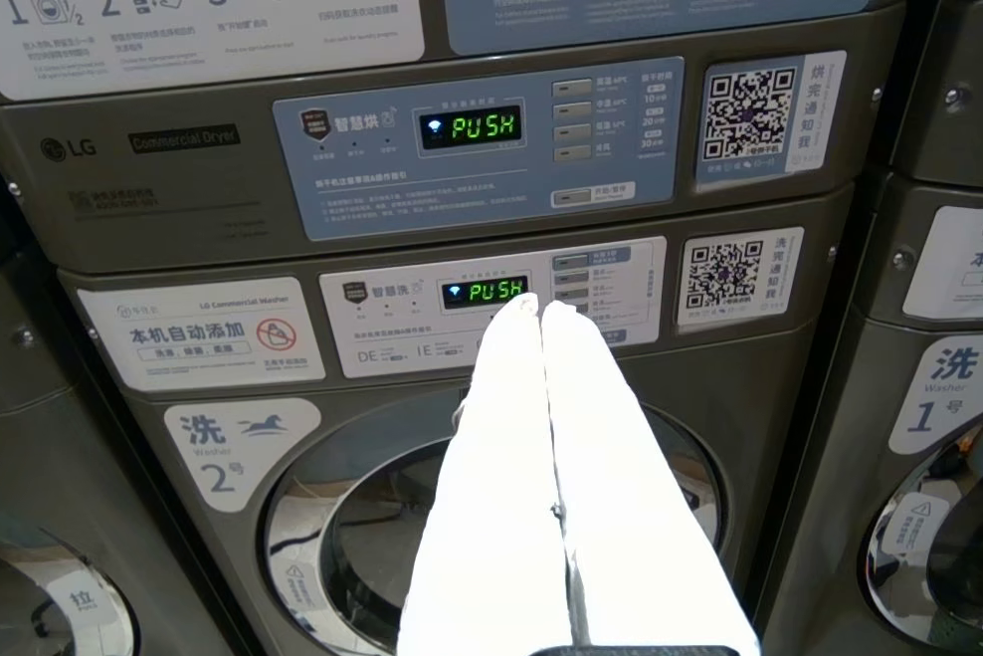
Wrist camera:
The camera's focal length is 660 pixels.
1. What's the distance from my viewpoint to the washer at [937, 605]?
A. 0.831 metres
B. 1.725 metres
A. 0.831 metres
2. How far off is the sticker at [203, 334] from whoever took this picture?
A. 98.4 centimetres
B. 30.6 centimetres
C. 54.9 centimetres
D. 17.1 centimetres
C. 54.9 centimetres
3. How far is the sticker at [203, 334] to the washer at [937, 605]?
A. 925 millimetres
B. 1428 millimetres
A. 925 millimetres
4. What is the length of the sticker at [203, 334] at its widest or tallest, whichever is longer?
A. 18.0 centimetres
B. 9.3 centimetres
A. 18.0 centimetres
